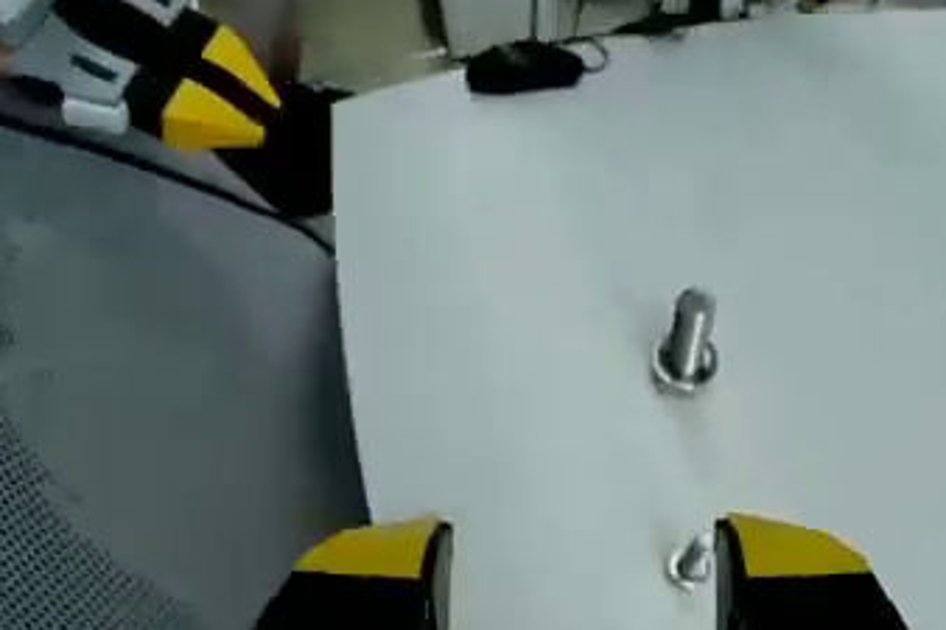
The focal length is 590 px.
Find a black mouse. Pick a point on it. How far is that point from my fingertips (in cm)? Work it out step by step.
Where the fingertips would meet: at (596, 501), depth ≈ 12.8 cm
Black mouse: at (521, 68), depth ≈ 54.1 cm
Forward = object depth - fingertip depth = 54.1 - 12.8 = 41.3 cm
Right of the fingertips ≈ -3.6 cm
Down from the fingertips ≈ -23.6 cm
Total distance = √(forward² + right² + down²) = √(41.3² + (-3.6)² + (-23.6)²) = 47.7 cm
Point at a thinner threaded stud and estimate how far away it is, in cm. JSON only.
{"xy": [692, 561], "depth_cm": 24.7}
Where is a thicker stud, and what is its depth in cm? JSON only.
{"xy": [687, 343], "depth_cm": 29.4}
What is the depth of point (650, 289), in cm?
37.5
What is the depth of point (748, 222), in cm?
41.1
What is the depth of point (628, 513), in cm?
27.6
